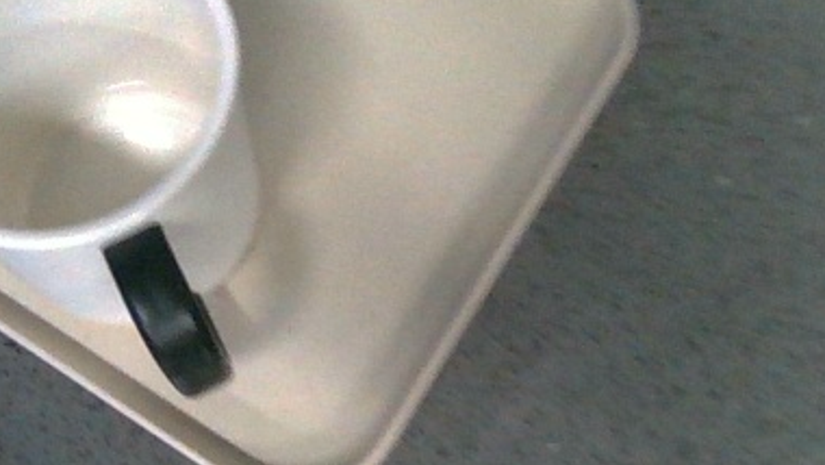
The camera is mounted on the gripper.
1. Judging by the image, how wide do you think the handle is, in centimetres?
1.6 centimetres
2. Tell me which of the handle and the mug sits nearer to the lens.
the handle
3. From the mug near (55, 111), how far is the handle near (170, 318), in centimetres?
12.3 centimetres
